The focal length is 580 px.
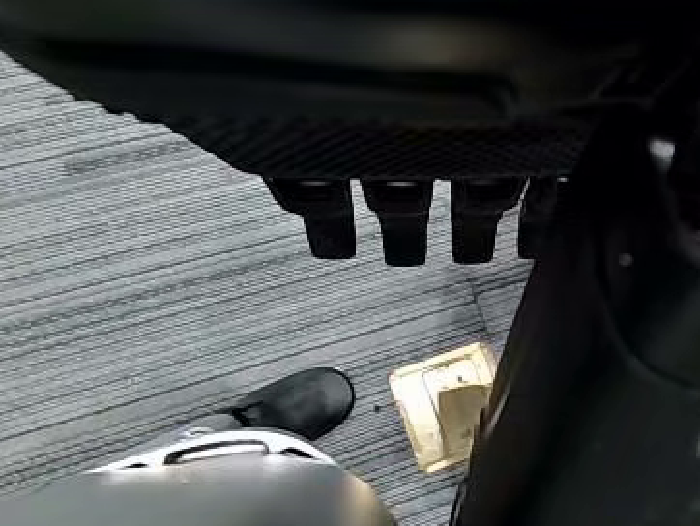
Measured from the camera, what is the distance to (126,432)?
574 mm

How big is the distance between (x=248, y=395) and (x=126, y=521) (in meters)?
0.486

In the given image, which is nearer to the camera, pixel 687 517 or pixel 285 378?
pixel 687 517

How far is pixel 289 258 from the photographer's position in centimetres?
61.9

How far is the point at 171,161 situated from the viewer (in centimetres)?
64.2

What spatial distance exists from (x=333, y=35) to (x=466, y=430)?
564mm

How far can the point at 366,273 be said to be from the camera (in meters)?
0.617

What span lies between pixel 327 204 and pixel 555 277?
71mm

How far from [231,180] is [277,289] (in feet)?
0.391

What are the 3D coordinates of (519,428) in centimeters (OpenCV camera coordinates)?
(1.9, 1.9, 6.3)

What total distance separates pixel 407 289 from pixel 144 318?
25.6 centimetres

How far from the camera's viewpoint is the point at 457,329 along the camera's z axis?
60.5cm

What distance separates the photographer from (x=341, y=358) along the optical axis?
0.594 metres

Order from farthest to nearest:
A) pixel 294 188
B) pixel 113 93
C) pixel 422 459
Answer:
pixel 422 459, pixel 294 188, pixel 113 93

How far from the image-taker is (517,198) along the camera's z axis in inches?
4.45

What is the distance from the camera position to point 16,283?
60.9cm

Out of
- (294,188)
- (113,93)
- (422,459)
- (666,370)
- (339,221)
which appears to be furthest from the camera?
(422,459)

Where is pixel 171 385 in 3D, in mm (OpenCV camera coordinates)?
(-168, 119, 585)

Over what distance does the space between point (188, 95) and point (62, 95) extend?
657 millimetres

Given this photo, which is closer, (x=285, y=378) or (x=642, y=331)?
(x=642, y=331)

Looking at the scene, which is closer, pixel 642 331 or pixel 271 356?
pixel 642 331

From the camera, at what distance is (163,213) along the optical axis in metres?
0.628

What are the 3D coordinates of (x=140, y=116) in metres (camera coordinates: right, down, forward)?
(-0.023, -0.016, 0.073)
